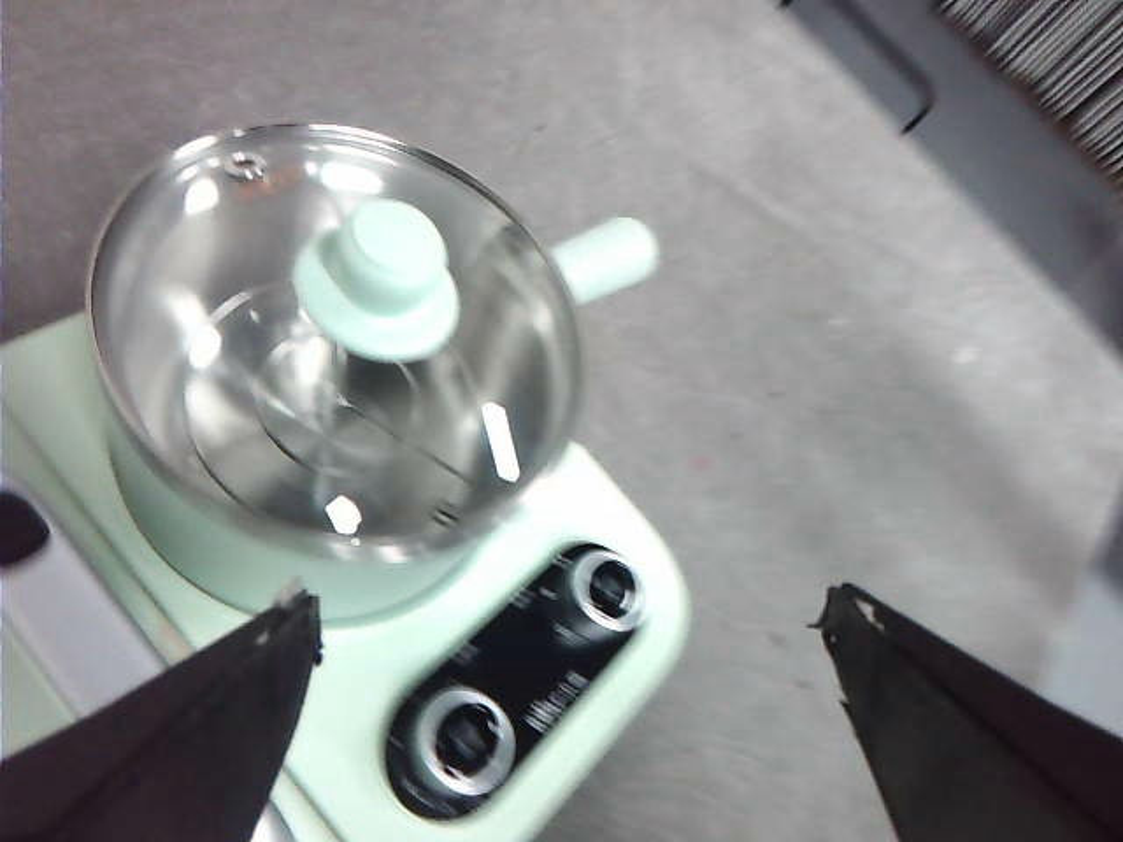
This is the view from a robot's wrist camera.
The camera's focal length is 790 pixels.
Question: With x growing to the right, is centre_x minus the lid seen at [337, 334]'s x less than zero?
1. yes
2. no
Answer: 2

Question: Where would you grab the lid, its left or right side, to pull it out toward the nearest side edge of the image?
1. right
2. left
Answer: 2

Question: Which border of the image, left or right, is nearer to the mint-green knob?
1. left
2. right
Answer: 1

